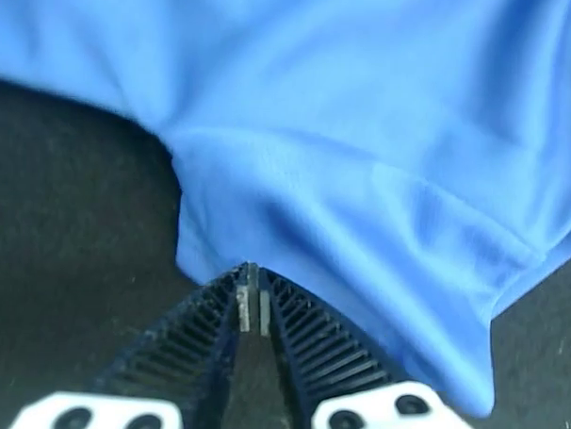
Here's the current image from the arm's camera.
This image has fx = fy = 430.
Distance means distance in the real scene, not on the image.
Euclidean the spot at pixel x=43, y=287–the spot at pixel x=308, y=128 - 12cm
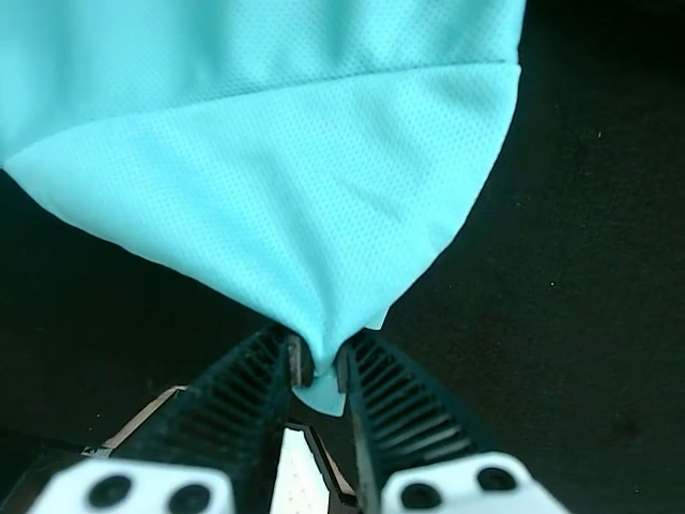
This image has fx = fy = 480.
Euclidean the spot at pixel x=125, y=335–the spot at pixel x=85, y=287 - 3cm
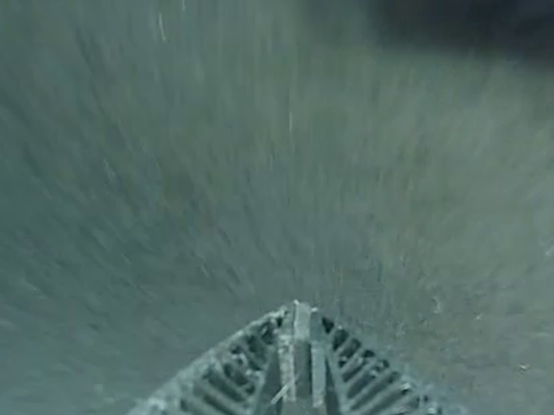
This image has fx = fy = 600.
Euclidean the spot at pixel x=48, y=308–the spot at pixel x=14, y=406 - 3cm
